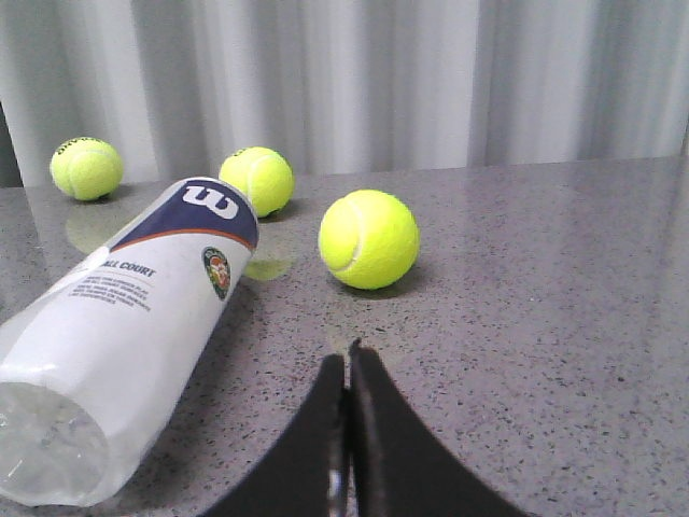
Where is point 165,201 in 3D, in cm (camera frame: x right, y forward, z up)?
(-10.7, 30.8, 2.6)

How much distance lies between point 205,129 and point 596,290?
0.483 metres

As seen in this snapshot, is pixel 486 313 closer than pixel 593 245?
Yes

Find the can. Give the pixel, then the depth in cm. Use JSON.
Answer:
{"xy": [120, 345], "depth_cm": 19.3}

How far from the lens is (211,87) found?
618 millimetres

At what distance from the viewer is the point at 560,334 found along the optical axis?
29.1 cm

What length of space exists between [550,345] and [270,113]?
1.467 feet

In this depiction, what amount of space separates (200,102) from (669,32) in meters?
0.543

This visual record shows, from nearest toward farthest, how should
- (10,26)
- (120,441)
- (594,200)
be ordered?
(120,441) → (594,200) → (10,26)

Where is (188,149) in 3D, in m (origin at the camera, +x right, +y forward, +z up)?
(-0.194, 0.642, 0.119)

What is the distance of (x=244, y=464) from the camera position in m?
0.212

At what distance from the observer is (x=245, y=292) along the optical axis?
352 mm

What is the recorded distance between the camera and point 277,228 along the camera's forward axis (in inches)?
18.18

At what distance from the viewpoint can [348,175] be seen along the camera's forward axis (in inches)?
24.80

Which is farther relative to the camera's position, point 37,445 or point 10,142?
point 10,142

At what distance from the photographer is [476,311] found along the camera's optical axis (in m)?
0.316

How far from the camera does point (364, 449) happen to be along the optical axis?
0.082 metres

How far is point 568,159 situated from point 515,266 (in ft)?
1.114
